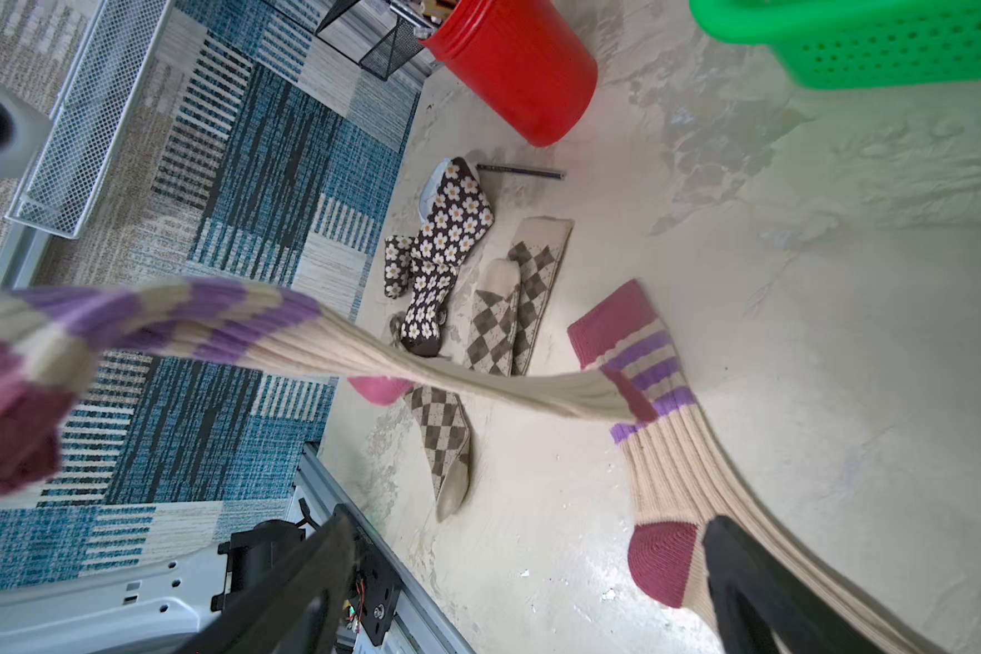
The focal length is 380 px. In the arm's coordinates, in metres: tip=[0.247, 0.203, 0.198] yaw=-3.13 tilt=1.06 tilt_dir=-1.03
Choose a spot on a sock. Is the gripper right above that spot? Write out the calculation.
Sock: at (539, 241)
Going straight down, the gripper lands at: (740, 518)
Offset right in the picture ≈ -0.144 m
Offset up in the picture ≈ 0.243 m
Picture right, in the arm's axes = (cos(yaw), sin(yaw)) = (cos(-3.13), sin(-3.13)) = (-1.000, -0.012)
Picture up, in the arm's axes = (-sin(yaw), cos(yaw)) = (0.012, -1.000)
Move = offset right · picture right + offset up · picture up = -0.144 · (-1.000, -0.012) + 0.243 · (0.012, -1.000) = (0.147, -0.241) m
New position = tip + move = (0.247, 0.203) + (0.147, -0.241) = (0.394, -0.038) m
Distance to move = √(0.147² + (-0.241)²) = 0.282 m
Lined up (within 0.02 m)? 0.282 ≥ 0.02, so no
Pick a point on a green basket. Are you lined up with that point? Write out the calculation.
Green basket: at (935, 26)
Going straight down, the gripper lands at: (740, 518)
Offset right in the picture ≈ 0.135 m
Offset up in the picture ≈ 0.192 m
Picture right, in the arm's axes = (cos(yaw), sin(yaw)) = (cos(-3.13), sin(-3.13)) = (-1.000, -0.012)
Picture up, in the arm's axes = (-sin(yaw), cos(yaw)) = (0.012, -1.000)
Move = offset right · picture right + offset up · picture up = 0.135 · (-1.000, -0.012) + 0.192 · (0.012, -1.000) = (-0.133, -0.194) m
New position = tip + move = (0.247, 0.203) + (-0.133, -0.194) = (0.114, 0.009) m
Distance to move = √((-0.133)² + (-0.194)²) = 0.235 m
Lined up (within 0.02 m)? 0.235 ≥ 0.02, so no
